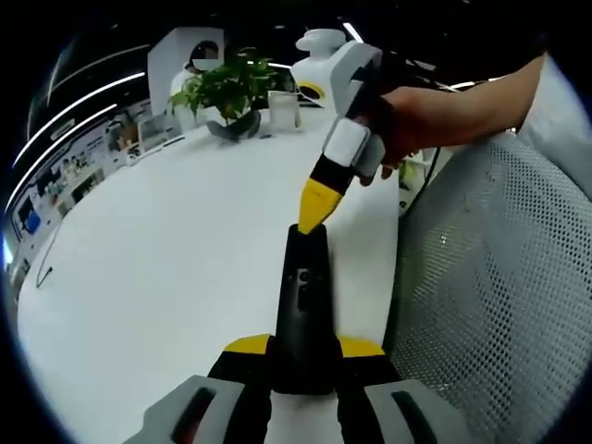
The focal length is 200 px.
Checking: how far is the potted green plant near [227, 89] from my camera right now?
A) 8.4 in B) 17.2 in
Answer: B
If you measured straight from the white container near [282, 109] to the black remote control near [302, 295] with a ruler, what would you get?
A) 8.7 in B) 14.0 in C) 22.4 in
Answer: C
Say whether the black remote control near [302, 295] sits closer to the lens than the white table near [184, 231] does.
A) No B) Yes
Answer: B
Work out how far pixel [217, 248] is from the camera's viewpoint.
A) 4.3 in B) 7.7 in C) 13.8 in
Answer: B
